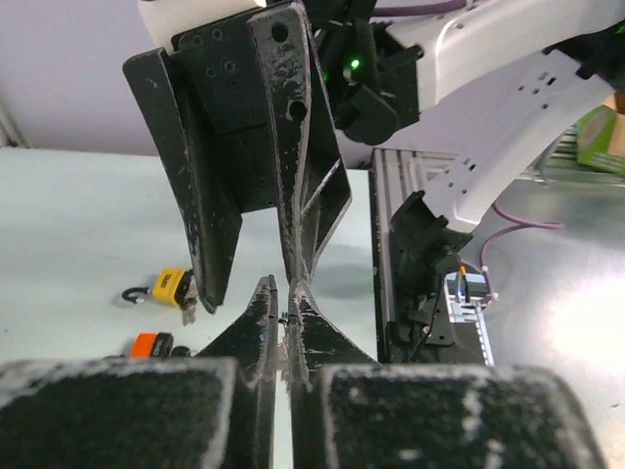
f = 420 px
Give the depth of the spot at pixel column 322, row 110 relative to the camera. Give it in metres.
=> 0.197 metres
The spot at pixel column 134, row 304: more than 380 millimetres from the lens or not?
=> yes
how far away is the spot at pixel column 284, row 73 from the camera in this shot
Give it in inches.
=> 6.9 inches
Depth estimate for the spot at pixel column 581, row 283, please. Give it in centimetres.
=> 63.2 centimetres
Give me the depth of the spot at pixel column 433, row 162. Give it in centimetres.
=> 80.4 centimetres
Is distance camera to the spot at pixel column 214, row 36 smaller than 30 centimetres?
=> yes
